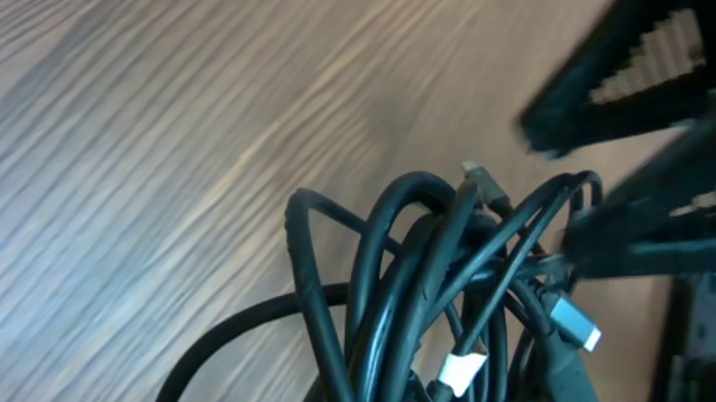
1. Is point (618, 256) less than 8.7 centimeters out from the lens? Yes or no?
no
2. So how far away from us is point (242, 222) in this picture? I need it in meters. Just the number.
0.300
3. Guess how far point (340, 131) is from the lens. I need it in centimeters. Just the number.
35.3
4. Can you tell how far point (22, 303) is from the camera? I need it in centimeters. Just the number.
24.0
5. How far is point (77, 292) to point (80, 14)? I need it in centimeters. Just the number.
16.1
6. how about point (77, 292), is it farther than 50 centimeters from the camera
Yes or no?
no
